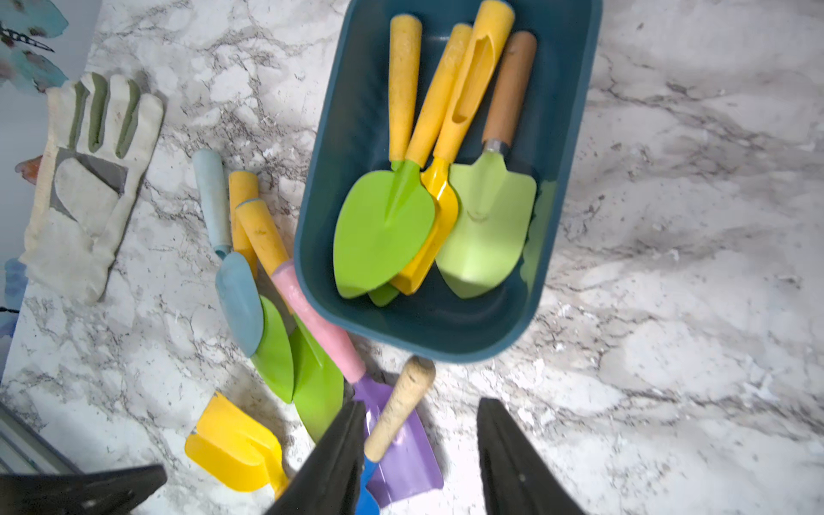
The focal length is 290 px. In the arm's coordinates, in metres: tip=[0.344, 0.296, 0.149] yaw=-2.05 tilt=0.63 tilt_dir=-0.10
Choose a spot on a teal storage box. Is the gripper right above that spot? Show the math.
Teal storage box: at (444, 328)
Where the gripper would land: (449, 364)
Offset right in the picture ≈ -0.010 m
Offset up in the picture ≈ 0.014 m
Picture right, in the arm's axes = (cos(yaw), sin(yaw)) = (cos(-2.05), sin(-2.05)) = (-0.461, -0.887)
Picture up, in the arm's axes = (-sin(yaw), cos(yaw)) = (0.887, -0.461)
Move = offset right · picture right + offset up · picture up = -0.010 · (-0.461, -0.887) + 0.014 · (0.887, -0.461) = (0.017, 0.002) m
Target = tip + move = (0.344, 0.296) + (0.017, 0.002) = (0.361, 0.298) m
Distance to move = √(0.017² + 0.002²) = 0.017 m
Lined up (within 0.02 m)? 0.017 < 0.02, so yes
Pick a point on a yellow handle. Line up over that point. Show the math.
Yellow handle: at (482, 38)
Where the gripper would land: (449, 364)
Offset right in the picture ≈ 0.022 m
Offset up in the picture ≈ 0.200 m
Picture right, in the arm's axes = (cos(yaw), sin(yaw)) = (cos(-2.05), sin(-2.05)) = (-0.461, -0.887)
Picture up, in the arm's axes = (-sin(yaw), cos(yaw)) = (0.887, -0.461)
Move = offset right · picture right + offset up · picture up = 0.022 · (-0.461, -0.887) + 0.200 · (0.887, -0.461) = (0.167, -0.112) m
Target = tip + move = (0.344, 0.296) + (0.167, -0.112) = (0.511, 0.184) m
Distance to move = √(0.167² + (-0.112)²) = 0.201 m
Lined up to begin with (within 0.02 m)? 0.201 ≥ 0.02, so no
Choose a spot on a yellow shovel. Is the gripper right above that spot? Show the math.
Yellow shovel: at (473, 81)
Where the gripper would land: (449, 364)
Offset right in the picture ≈ 0.016 m
Offset up in the picture ≈ 0.180 m
Picture right, in the arm's axes = (cos(yaw), sin(yaw)) = (cos(-2.05), sin(-2.05)) = (-0.461, -0.887)
Picture up, in the arm's axes = (-sin(yaw), cos(yaw)) = (0.887, -0.461)
Move = offset right · picture right + offset up · picture up = 0.016 · (-0.461, -0.887) + 0.180 · (0.887, -0.461) = (0.152, -0.097) m
Target = tip + move = (0.344, 0.296) + (0.152, -0.097) = (0.496, 0.199) m
Distance to move = √(0.152² + (-0.097)²) = 0.180 m
Lined up (within 0.02 m)? 0.180 ≥ 0.02, so no
